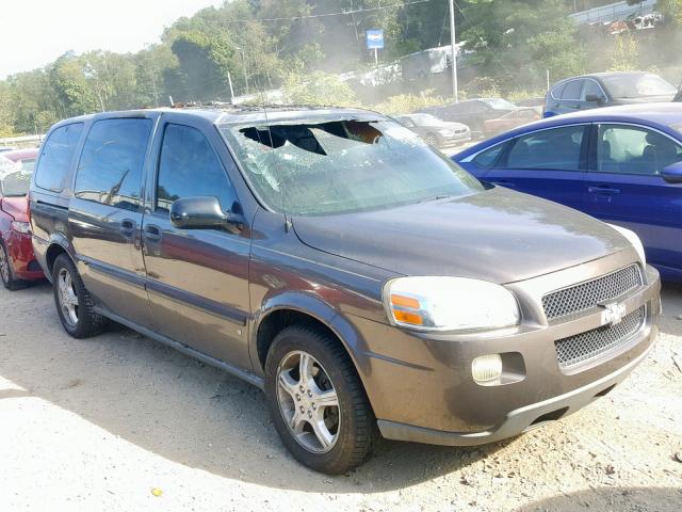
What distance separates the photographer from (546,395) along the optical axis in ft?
9.18

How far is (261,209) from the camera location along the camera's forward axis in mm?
3525

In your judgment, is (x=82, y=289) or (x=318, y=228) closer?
(x=318, y=228)

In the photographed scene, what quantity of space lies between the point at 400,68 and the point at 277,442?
219 feet

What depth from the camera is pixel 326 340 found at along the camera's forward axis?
311 centimetres

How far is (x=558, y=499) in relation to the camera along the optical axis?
2891 mm

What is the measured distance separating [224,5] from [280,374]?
18.5 ft

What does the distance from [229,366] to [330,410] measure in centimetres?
84

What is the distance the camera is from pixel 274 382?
344cm

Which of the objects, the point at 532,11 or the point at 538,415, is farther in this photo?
the point at 532,11

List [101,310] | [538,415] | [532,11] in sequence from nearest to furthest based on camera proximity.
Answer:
[538,415] → [101,310] → [532,11]

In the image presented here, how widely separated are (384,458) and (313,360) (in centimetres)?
65

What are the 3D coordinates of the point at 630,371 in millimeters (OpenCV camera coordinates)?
(1342, 536, 3168)

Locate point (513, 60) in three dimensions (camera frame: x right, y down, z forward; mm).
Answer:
(13185, -14981, 52312)

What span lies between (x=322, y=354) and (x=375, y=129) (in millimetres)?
1817

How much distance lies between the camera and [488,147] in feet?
21.1

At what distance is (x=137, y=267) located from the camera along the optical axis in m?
4.43

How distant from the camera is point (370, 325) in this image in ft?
9.41

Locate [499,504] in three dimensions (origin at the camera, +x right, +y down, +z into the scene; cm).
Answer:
(67, 106, 291)

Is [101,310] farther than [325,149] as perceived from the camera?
Yes

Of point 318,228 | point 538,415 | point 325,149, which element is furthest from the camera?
point 325,149

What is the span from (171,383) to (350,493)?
1966mm

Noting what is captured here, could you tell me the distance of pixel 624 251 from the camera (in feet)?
10.8
